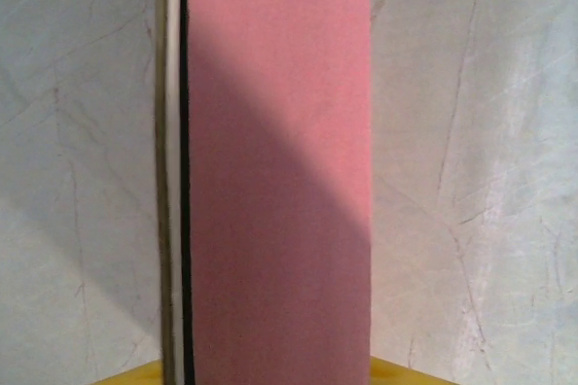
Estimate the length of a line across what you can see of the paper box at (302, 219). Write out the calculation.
Physical span ≈ 2.5 cm
Edges: (191, 221), (370, 219)
Apparent span = sqrt((370 - 191)^2 + (221 - 219)^2) = 179 px
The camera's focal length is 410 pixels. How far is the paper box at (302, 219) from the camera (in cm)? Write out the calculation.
Depth = focal length * physical span / apparent span = 410 * 2.5 / 179 = 5.7 cm
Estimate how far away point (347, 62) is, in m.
0.055
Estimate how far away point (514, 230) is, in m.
0.176
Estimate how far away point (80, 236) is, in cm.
19.8
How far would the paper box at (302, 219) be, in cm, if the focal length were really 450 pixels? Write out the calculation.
Depth = focal length * physical span / apparent span = 450 * 2.5 / 179 = 6.3 cm
